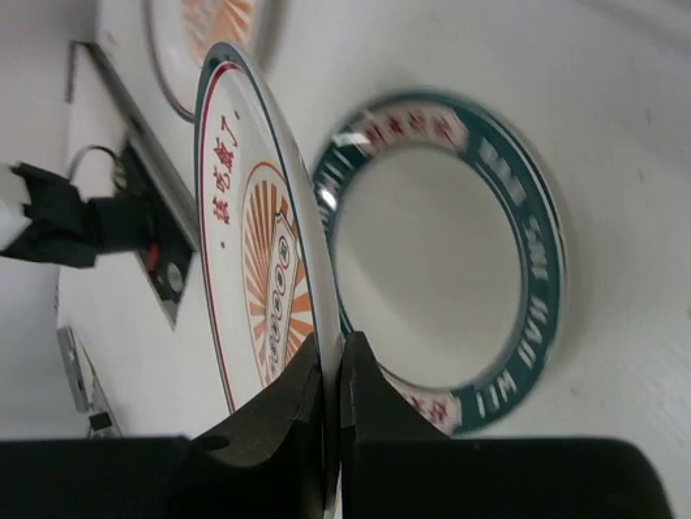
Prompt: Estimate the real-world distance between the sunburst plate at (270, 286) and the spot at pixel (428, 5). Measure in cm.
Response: Around 16.7 cm, point to point.

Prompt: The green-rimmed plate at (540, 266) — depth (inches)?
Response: That's 8.5 in.

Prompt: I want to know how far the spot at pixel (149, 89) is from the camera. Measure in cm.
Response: Around 53.6 cm.

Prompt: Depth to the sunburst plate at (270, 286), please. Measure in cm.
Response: Roughly 19.9 cm.

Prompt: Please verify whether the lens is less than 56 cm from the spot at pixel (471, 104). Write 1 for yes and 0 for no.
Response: 1

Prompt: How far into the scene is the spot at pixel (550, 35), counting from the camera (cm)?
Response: 21.6 cm, roughly.

